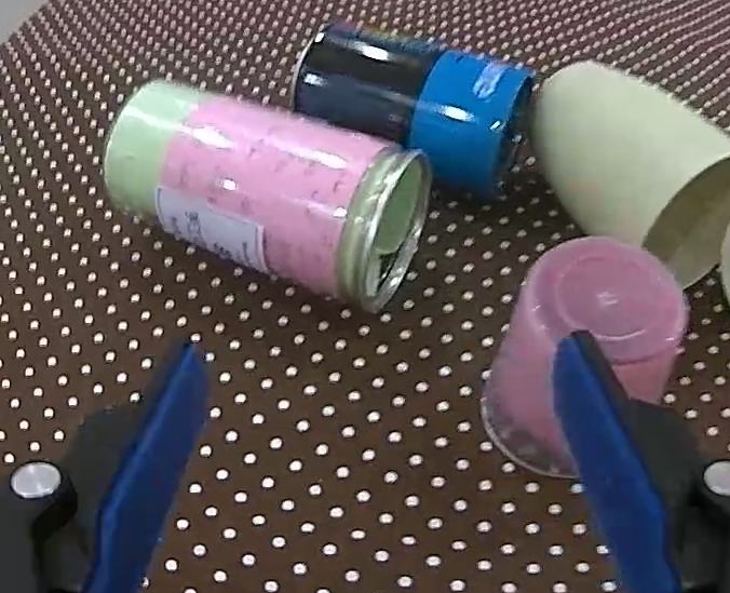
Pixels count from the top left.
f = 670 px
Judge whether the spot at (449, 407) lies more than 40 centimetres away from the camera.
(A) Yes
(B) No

(B)

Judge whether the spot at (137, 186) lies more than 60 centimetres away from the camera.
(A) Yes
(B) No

(B)

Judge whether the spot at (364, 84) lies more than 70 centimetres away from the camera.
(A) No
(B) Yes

(A)

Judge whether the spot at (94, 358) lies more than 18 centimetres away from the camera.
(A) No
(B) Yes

(B)

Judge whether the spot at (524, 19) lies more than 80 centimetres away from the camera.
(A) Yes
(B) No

(B)

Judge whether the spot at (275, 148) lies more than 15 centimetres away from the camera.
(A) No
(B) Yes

(B)

